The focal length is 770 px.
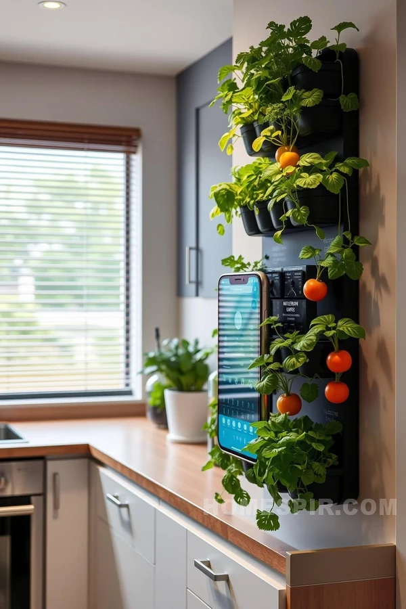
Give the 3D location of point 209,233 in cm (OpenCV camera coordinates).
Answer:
(3, -30, 329)

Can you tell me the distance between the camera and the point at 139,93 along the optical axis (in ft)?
12.0

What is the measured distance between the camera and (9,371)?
3480 mm

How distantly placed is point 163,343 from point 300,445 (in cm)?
197

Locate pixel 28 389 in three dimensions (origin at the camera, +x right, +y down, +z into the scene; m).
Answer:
(-0.80, 0.39, 3.52)

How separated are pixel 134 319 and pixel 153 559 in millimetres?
1616

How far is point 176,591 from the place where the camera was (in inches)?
81.4

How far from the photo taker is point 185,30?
301 cm

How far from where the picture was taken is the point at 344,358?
150cm

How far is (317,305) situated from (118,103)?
2257 mm

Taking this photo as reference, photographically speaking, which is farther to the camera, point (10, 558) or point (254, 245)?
point (10, 558)

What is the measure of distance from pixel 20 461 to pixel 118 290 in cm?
111

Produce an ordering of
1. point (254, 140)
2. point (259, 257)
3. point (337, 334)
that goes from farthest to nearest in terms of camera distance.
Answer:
point (259, 257) → point (254, 140) → point (337, 334)

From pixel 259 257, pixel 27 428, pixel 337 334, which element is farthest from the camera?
pixel 27 428

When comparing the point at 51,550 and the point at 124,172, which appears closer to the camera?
the point at 51,550

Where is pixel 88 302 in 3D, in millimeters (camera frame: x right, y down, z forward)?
(-536, -8, 3625)

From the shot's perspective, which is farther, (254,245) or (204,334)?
(204,334)

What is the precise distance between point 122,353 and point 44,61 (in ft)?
4.50

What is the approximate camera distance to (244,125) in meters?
1.79

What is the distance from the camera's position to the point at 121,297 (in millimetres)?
3691

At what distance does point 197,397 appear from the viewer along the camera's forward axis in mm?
3021

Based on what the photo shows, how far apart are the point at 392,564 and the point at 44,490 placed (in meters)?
1.68

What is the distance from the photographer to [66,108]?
11.6 ft
